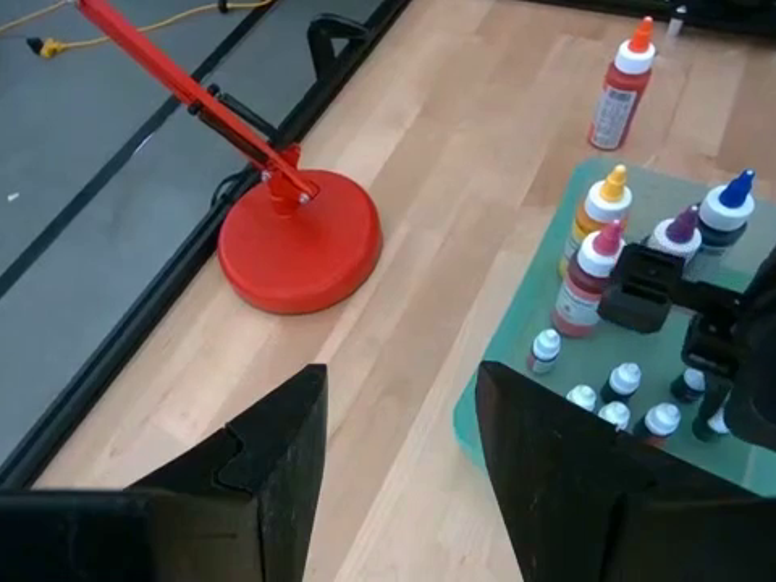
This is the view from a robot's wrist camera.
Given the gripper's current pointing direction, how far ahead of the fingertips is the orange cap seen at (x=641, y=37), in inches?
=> approximately 14.4 in
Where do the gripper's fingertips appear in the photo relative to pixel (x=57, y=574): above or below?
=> above
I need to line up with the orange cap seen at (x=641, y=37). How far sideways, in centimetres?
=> 21.4 cm right
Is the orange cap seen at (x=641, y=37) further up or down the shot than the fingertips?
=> up
